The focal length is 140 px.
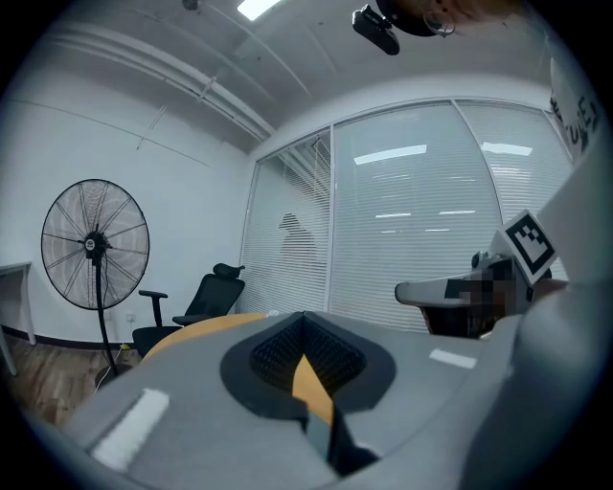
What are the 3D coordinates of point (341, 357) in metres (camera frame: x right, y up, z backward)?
(0.022, -0.063, -0.064)

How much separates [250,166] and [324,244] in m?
1.62

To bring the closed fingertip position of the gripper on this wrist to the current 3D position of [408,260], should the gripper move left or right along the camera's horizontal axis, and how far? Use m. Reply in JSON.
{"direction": "right", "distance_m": 0.595}

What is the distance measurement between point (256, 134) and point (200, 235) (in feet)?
5.00

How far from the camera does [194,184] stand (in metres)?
1.34

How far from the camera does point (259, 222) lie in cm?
154.2

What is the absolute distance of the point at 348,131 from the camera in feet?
3.52

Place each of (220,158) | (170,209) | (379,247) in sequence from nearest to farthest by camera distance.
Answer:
(379,247) → (170,209) → (220,158)

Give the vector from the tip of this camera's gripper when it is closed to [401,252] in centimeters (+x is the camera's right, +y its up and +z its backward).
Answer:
(56.9, -1.1, -61.9)

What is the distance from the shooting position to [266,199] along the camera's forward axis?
154.5 centimetres

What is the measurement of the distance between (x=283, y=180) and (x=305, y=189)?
35.4cm

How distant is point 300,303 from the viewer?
3.456 feet

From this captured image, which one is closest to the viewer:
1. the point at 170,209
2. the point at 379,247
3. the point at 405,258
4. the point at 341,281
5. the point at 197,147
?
the point at 405,258

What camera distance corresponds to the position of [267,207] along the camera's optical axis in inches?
59.37

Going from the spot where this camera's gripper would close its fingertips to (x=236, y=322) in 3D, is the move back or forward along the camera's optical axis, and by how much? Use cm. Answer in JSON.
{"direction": "forward", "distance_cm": 58.0}

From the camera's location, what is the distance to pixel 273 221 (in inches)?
55.49

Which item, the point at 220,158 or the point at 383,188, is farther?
the point at 220,158

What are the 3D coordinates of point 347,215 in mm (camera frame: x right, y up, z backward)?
(318, 176, -965)

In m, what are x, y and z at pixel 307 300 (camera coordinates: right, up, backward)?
(0.049, -0.446, -1.020)

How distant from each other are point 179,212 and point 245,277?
985 millimetres

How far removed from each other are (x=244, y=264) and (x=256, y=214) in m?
0.59

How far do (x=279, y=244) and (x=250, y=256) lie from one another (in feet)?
1.43

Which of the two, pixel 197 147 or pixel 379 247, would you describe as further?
pixel 197 147

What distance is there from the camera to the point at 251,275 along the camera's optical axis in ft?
4.78

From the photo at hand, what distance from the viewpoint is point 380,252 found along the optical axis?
2.624 ft

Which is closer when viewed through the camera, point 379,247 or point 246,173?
point 379,247

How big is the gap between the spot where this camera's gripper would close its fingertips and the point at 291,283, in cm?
107.5
